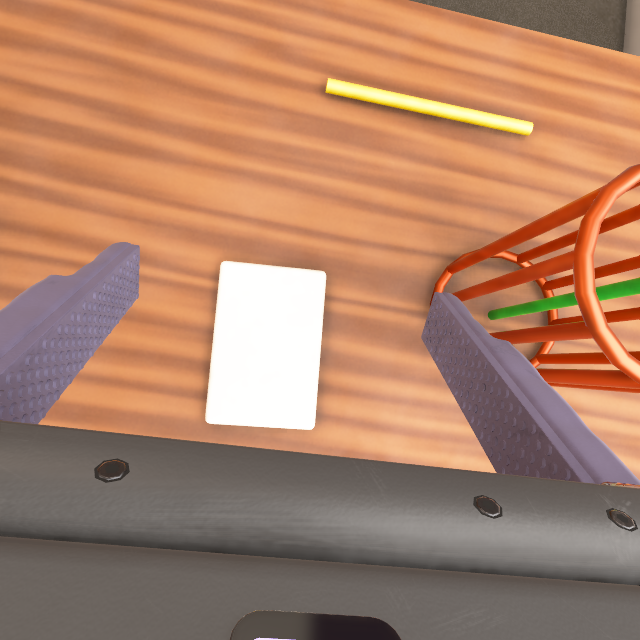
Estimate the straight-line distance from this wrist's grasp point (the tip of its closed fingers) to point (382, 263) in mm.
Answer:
88

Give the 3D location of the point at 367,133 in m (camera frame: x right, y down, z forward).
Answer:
(0.029, -0.113, 0.283)

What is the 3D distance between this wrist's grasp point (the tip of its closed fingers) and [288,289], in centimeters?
5.4

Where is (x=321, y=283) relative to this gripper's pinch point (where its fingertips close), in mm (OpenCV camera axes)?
(15, -9, 57)

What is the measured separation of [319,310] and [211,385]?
0.072 m

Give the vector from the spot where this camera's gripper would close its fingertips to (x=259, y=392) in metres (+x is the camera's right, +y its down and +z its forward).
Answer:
(-0.019, 0.051, 0.047)

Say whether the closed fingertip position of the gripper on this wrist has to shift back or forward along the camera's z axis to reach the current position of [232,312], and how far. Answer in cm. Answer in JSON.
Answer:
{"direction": "forward", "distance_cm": 4.9}

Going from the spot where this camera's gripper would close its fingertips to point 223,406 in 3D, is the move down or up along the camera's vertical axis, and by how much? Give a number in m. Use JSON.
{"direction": "down", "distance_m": 0.058}

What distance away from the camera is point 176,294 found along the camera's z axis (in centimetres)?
25.9

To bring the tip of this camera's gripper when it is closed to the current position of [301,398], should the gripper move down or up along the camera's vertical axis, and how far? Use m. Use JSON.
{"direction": "down", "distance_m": 0.055}

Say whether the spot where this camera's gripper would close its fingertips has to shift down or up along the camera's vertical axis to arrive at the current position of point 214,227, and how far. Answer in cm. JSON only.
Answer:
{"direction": "up", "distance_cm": 4.1}

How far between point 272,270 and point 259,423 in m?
0.084

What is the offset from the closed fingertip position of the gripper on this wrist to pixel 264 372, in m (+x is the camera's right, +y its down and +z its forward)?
(-0.017, 0.040, 0.048)

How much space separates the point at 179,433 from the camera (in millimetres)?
253

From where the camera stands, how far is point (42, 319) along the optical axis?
0.407 ft

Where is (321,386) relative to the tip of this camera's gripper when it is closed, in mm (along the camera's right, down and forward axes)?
(15, 49, 58)

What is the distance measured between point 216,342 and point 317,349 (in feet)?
0.182

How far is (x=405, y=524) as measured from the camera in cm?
6.9

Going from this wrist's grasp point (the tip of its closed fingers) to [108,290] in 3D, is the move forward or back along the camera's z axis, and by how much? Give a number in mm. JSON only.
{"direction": "back", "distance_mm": 45}

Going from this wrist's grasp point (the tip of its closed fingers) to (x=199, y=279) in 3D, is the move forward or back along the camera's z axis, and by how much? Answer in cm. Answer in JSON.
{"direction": "forward", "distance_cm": 5.4}
